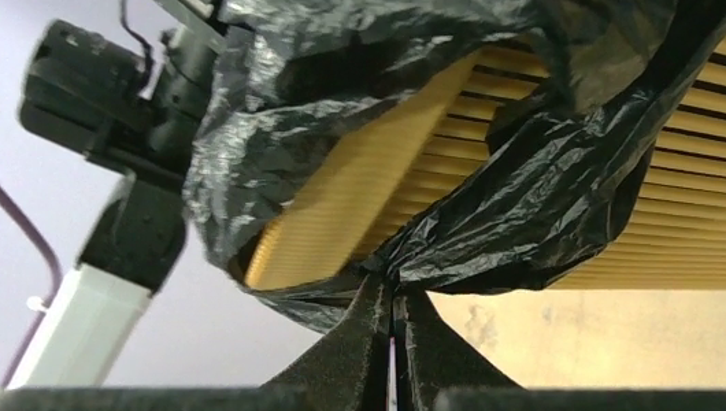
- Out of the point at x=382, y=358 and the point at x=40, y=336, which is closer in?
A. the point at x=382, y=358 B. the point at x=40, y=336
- A
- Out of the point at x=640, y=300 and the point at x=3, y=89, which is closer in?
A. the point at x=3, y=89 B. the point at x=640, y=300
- B
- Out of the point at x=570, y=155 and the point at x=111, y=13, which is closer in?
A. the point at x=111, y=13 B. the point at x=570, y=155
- B
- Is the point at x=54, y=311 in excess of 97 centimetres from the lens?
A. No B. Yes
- A
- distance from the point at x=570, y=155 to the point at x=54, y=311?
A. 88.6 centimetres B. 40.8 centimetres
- B
